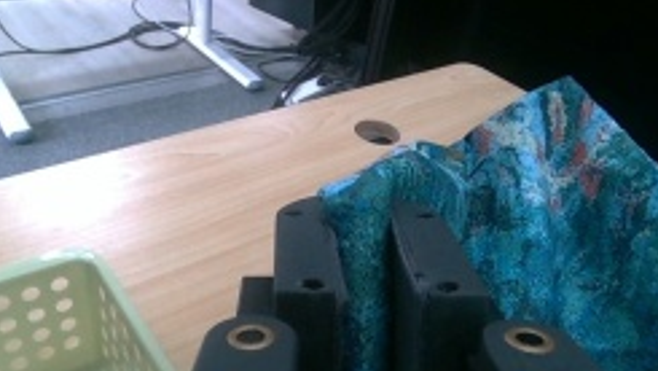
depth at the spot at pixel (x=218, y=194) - 497 mm
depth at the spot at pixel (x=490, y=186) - 143 mm
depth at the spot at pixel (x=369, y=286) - 97 mm
